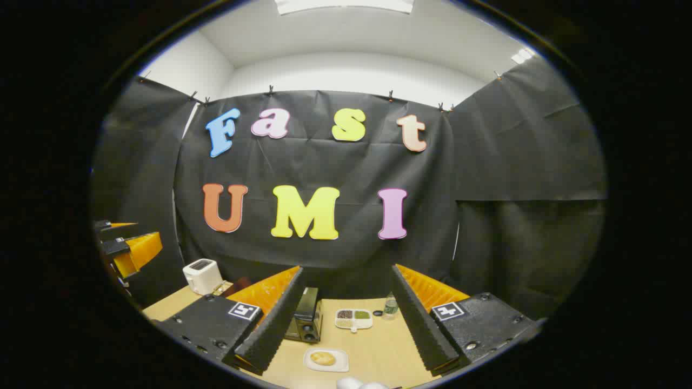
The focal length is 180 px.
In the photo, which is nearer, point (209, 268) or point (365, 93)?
point (209, 268)

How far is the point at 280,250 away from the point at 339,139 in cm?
75.7

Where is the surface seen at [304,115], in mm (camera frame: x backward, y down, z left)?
(-909, -562, 260)

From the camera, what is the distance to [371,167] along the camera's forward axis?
36.27 inches

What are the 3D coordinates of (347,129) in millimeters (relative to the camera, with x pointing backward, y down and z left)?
(-941, -453, 0)

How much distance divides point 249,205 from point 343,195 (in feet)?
1.646

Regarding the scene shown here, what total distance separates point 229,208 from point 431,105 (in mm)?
1583

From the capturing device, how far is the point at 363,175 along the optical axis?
2.996ft

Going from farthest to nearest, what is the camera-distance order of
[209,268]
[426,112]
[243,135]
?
[426,112] > [243,135] > [209,268]

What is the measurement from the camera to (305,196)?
2.842 ft

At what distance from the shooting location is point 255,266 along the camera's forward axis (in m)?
0.765

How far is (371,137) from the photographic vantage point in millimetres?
953

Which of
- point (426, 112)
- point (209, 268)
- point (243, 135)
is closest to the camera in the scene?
point (209, 268)

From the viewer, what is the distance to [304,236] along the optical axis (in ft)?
2.745

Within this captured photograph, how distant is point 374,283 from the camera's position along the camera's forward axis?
841 millimetres

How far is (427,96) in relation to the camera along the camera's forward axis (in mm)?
1053

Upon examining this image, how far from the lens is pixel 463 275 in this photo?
74.5 centimetres

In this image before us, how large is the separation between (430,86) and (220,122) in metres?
1.651

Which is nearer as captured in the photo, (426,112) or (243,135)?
(243,135)

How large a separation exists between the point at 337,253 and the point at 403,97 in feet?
4.183

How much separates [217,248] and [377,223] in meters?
0.915

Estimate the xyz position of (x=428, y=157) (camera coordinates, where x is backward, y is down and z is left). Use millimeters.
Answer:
(-948, -279, -498)
